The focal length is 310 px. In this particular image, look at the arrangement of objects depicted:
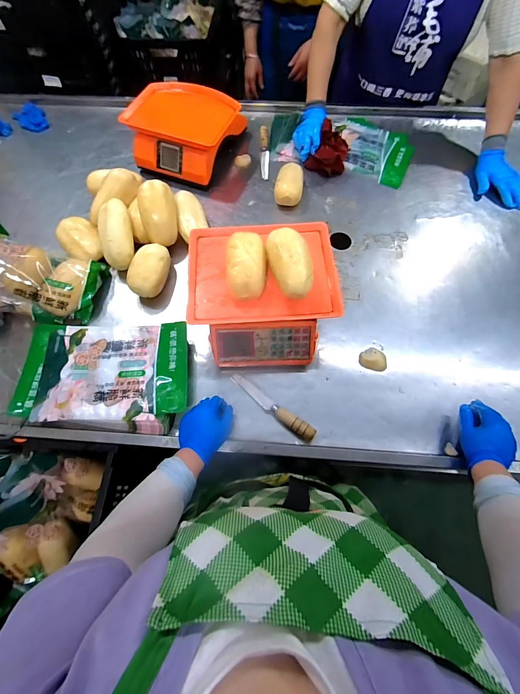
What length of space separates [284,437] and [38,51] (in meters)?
1.604

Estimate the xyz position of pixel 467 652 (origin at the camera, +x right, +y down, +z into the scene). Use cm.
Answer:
(13.2, 19.3, 19.5)

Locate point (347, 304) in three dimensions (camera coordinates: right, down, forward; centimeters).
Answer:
(21.5, -10.5, 76.0)

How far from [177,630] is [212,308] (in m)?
0.487

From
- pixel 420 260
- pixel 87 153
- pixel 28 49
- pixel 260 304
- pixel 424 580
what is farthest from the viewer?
pixel 28 49

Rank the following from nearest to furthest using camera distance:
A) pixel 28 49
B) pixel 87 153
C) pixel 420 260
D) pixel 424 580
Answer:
pixel 424 580 → pixel 420 260 → pixel 87 153 → pixel 28 49

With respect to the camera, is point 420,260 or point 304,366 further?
point 420,260

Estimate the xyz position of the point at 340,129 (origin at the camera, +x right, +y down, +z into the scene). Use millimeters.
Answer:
(265, -712, 1012)

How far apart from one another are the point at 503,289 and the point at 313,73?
84.6cm

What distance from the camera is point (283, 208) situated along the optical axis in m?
0.877

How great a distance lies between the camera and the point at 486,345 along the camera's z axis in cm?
72.5

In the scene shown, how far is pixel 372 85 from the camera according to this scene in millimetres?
1012

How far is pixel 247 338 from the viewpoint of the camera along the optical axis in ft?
2.077

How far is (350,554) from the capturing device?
0.245 meters

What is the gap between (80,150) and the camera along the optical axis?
999mm

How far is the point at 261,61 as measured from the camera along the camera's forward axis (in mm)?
1279

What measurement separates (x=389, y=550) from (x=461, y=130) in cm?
138.5

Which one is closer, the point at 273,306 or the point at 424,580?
the point at 424,580

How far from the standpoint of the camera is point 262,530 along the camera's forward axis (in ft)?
0.841

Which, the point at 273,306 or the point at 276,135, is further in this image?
the point at 276,135

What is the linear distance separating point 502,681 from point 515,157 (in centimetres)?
137.7

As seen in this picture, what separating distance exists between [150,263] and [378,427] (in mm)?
621

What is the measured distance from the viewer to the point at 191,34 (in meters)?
1.331
